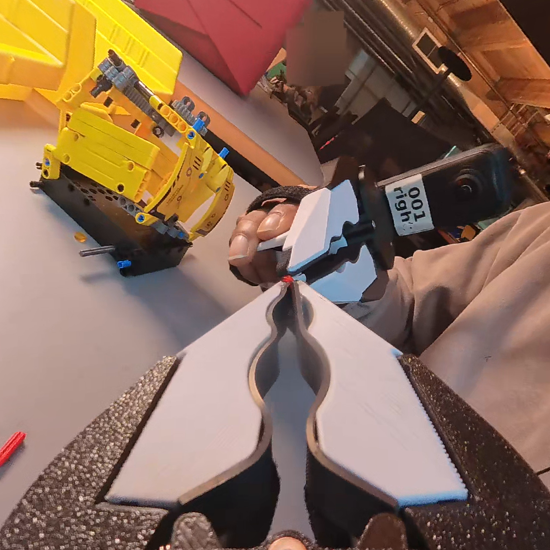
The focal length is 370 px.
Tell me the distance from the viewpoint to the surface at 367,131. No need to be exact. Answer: Looks like 138cm.
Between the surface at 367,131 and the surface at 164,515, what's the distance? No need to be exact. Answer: Estimated: 146cm.
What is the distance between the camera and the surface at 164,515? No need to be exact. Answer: I'd say 6cm.
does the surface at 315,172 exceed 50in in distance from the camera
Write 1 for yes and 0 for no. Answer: 0
